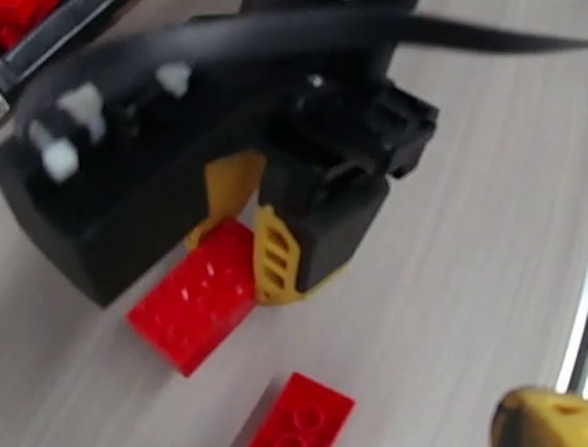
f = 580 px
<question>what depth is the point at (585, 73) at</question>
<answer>About 13.5 in.</answer>
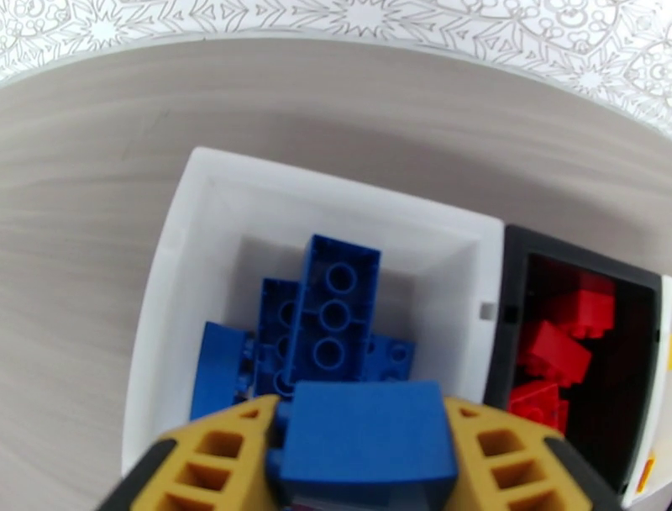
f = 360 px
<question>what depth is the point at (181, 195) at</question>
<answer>About 4.3 in.</answer>
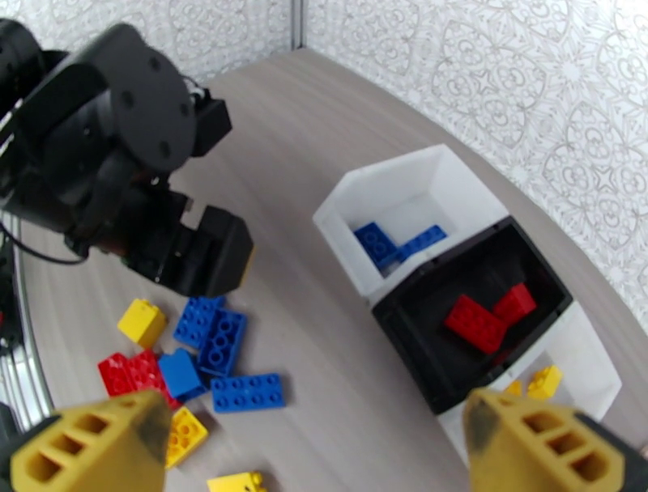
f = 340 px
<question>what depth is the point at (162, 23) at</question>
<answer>About 19.7 in.</answer>
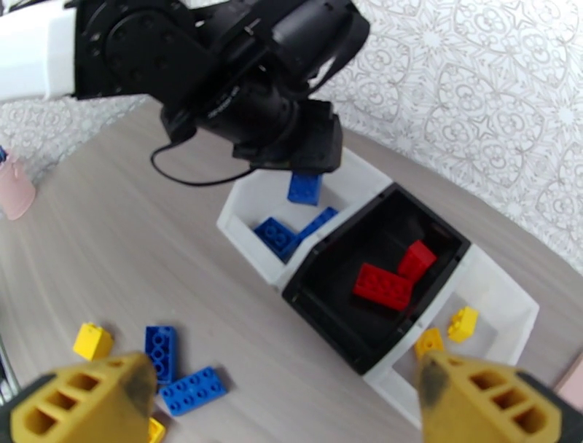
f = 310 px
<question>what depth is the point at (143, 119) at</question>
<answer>About 22.8 in.</answer>
